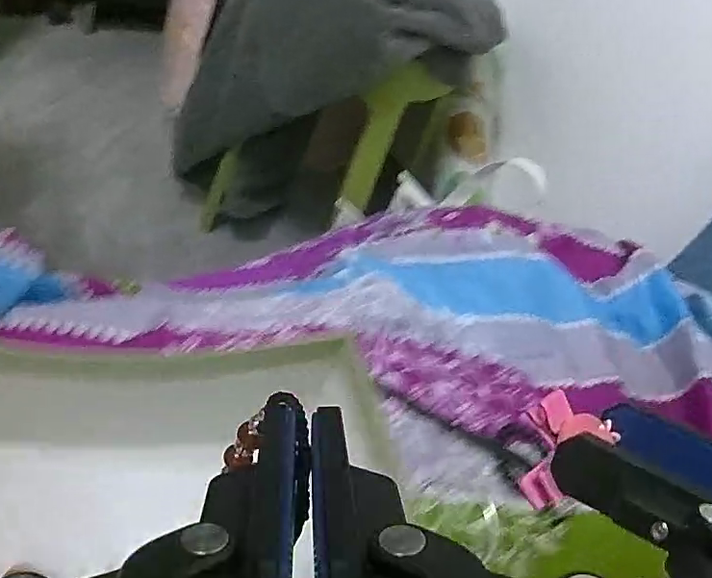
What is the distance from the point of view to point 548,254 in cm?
52.2

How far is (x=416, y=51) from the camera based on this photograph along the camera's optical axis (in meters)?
0.676

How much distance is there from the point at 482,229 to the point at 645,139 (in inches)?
13.31

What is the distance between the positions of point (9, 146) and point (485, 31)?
90.6 centimetres

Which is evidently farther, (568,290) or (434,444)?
(568,290)

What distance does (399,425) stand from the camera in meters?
0.352

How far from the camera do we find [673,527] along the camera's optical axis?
12.1cm

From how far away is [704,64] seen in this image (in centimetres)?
57.8

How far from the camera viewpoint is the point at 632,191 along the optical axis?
0.704 m

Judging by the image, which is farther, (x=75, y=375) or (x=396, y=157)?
(x=396, y=157)

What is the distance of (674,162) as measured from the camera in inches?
25.06

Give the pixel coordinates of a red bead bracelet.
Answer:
(243, 445)

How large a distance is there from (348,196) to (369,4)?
0.286 metres

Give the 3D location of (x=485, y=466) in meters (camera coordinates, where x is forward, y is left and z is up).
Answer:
(0.378, -0.087, -0.118)

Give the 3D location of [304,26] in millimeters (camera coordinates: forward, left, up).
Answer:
(703, 61, 334)

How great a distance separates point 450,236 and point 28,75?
1163 millimetres

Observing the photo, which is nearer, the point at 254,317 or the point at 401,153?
the point at 254,317

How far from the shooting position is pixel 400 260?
0.493 meters
